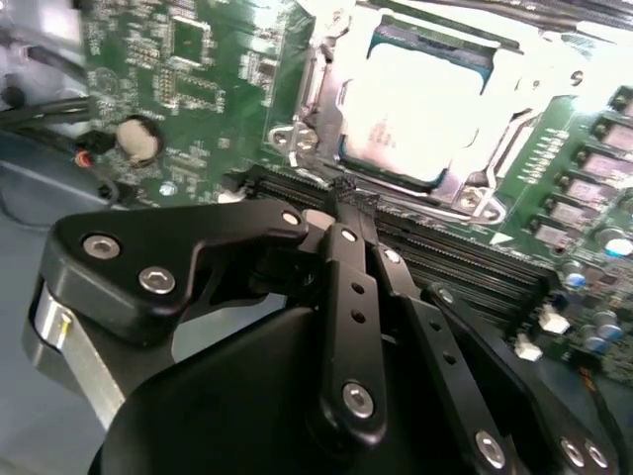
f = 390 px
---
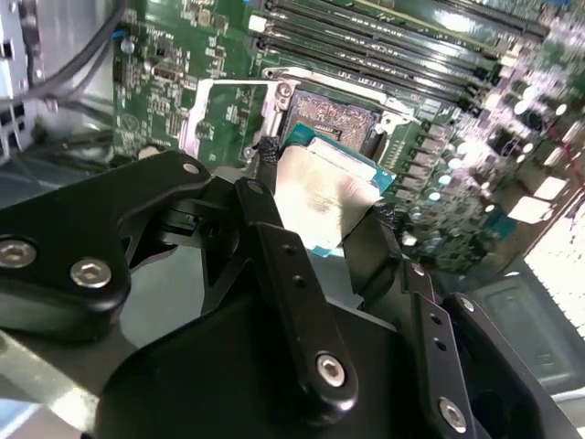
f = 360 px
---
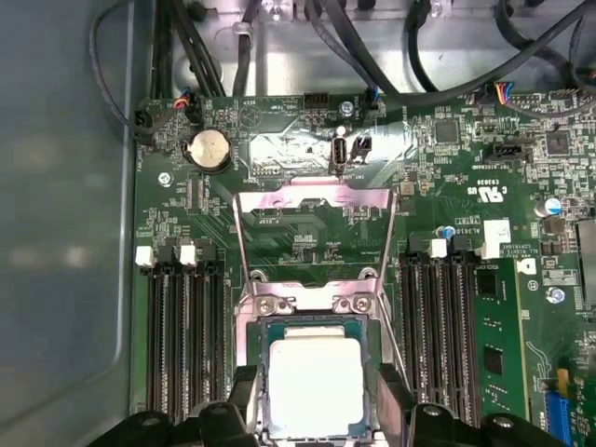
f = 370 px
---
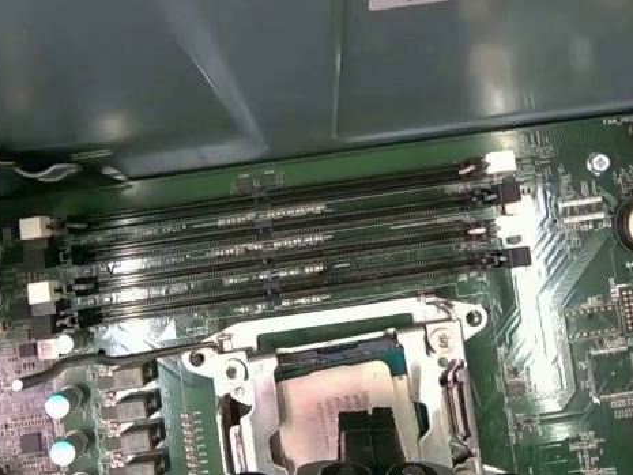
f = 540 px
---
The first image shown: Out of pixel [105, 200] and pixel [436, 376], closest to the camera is pixel [436, 376].
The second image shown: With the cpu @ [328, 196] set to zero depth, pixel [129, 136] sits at 0.108 m.
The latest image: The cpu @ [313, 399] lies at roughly 0.174 m from the camera.
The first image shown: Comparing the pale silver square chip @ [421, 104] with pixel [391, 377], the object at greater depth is the pale silver square chip @ [421, 104].
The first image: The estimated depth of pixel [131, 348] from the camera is 0.069 m.
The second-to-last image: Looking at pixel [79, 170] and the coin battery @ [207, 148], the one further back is the coin battery @ [207, 148].
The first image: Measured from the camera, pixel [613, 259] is 0.157 m away.
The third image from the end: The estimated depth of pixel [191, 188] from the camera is 0.098 m.
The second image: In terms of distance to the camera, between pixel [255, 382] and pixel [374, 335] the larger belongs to pixel [374, 335].
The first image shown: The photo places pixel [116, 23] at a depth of 0.161 m.
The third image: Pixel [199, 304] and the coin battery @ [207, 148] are 0.078 m apart.
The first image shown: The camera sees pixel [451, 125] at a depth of 0.140 m.
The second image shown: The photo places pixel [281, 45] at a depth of 0.216 m.
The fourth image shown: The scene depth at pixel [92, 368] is 0.185 m.
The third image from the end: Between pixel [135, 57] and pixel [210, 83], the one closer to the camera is pixel [210, 83].
